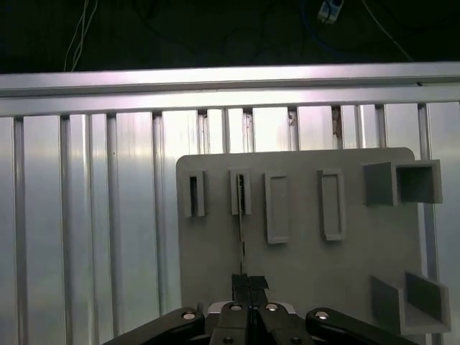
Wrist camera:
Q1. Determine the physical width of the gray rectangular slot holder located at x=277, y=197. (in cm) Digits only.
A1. 1.9

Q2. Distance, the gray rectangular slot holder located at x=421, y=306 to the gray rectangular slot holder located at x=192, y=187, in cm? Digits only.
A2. 20.6

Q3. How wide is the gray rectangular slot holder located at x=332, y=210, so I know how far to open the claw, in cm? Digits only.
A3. 2.0

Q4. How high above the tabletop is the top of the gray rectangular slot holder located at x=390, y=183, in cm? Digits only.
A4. 4.7

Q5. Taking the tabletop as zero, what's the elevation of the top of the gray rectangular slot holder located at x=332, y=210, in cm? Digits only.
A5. 2.0

